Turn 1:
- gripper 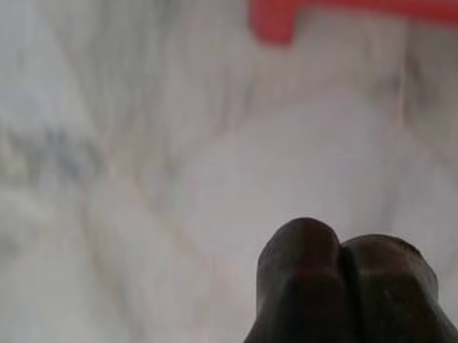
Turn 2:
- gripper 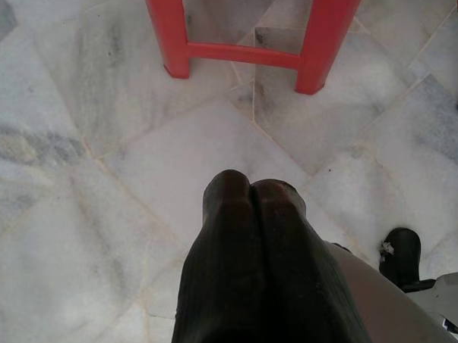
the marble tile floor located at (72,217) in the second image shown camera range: 65 centimeters
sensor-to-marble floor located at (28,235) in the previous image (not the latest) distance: 72 centimeters
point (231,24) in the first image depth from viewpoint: 70 centimeters
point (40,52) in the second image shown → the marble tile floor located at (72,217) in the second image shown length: 38 centimeters
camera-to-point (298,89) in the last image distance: 64 centimeters
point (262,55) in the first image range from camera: 69 centimeters
